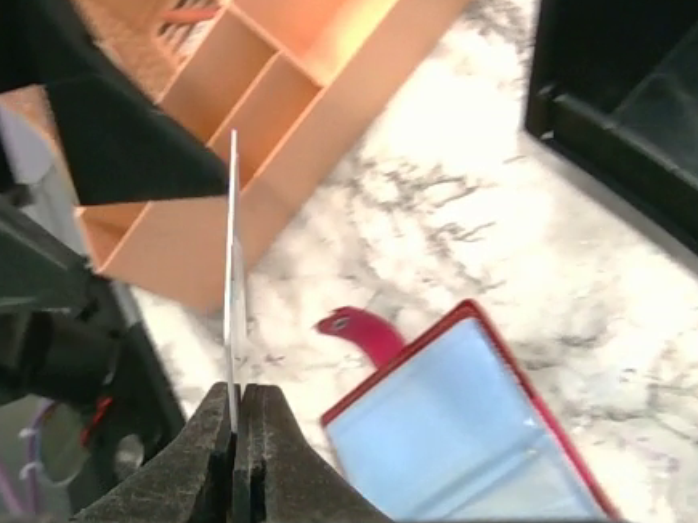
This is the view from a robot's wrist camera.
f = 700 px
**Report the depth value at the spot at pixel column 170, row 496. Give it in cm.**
approx. 8.2 cm

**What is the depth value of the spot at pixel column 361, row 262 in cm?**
approx. 39.2 cm

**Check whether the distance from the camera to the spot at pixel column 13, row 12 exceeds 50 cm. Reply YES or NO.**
NO

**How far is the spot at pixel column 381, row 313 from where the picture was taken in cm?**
approx. 37.0 cm

